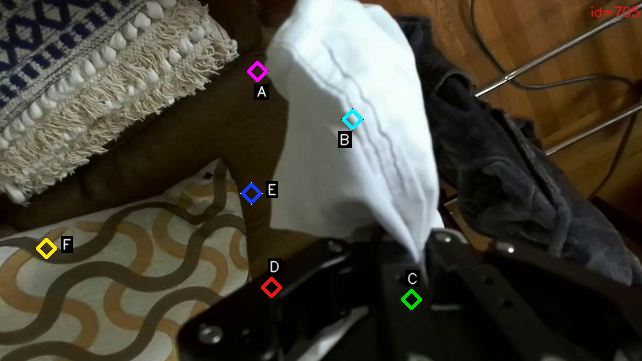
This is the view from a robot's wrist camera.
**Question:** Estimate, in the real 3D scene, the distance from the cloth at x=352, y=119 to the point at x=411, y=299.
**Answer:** 2.3 inches.

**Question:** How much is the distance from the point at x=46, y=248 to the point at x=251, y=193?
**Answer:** 11.9 inches.

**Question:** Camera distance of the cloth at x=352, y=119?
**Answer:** 4.7 inches.

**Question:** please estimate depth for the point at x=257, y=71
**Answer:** 23.1 inches.

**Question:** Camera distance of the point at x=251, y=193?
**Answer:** 26.6 inches.

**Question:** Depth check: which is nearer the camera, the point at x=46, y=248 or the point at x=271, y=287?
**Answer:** The point at x=271, y=287.

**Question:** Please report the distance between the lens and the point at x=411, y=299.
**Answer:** 3.5 inches.

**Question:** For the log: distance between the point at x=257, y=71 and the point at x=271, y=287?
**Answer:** 20.9 inches.

